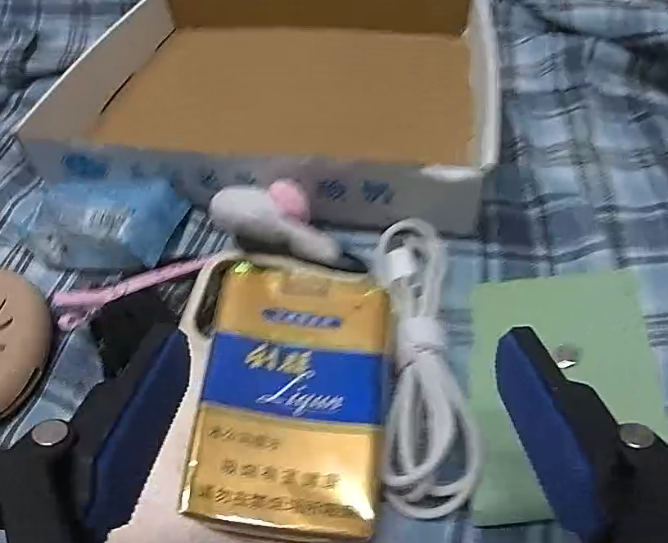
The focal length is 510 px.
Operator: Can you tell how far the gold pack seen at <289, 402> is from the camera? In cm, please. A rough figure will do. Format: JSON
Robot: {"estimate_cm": 14}
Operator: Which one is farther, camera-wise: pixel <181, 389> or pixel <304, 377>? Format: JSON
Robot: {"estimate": "pixel <304, 377>"}
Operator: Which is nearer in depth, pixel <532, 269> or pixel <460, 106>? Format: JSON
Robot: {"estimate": "pixel <532, 269>"}
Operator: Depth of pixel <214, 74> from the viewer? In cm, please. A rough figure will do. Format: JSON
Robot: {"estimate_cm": 31}
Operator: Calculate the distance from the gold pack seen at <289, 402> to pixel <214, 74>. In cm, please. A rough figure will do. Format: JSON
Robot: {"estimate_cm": 24}
